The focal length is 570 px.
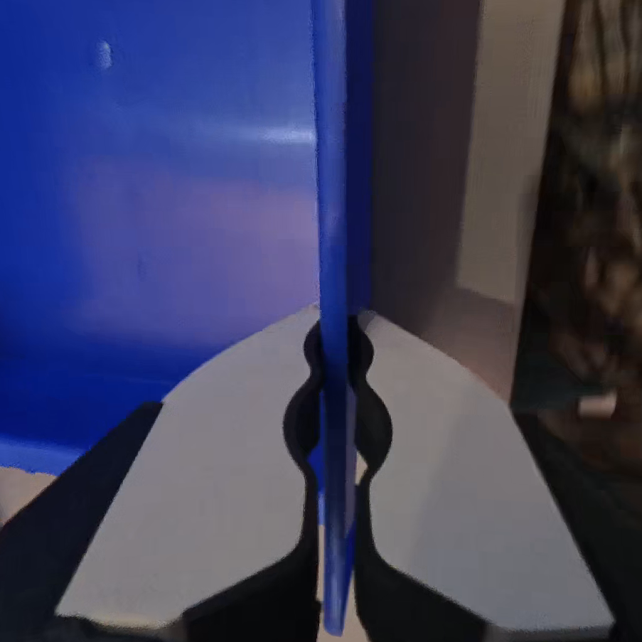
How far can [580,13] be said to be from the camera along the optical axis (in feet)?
0.68

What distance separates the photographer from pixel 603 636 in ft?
0.20

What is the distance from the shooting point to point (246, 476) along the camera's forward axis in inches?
3.17

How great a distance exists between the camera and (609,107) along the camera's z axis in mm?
203

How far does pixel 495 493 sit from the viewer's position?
0.253 ft

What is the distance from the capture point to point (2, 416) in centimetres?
24.3

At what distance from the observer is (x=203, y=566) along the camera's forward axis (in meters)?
0.07

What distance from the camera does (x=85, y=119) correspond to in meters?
0.21

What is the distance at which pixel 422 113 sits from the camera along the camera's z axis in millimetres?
186
